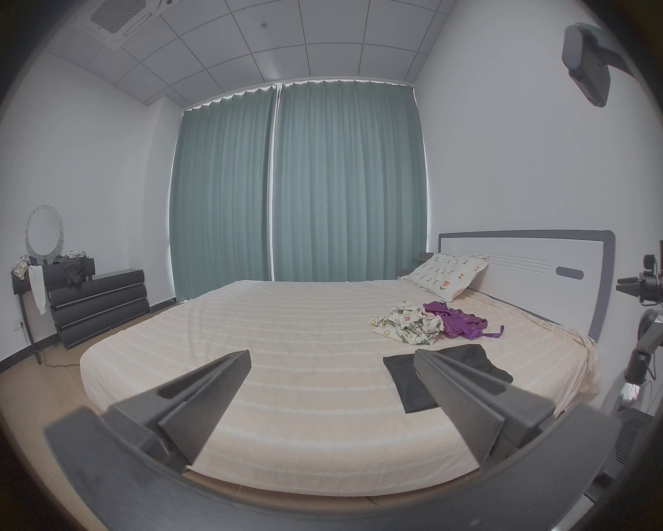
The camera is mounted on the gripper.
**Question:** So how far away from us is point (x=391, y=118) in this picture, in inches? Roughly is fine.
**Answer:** 68 in

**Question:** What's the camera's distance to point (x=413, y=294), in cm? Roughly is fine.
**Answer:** 118 cm

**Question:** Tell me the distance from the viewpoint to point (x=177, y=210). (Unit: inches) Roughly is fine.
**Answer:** 74 in

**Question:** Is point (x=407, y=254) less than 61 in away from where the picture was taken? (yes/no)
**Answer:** No

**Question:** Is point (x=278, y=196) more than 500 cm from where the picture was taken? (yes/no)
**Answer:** No

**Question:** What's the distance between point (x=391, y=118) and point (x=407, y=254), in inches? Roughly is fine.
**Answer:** 66 in

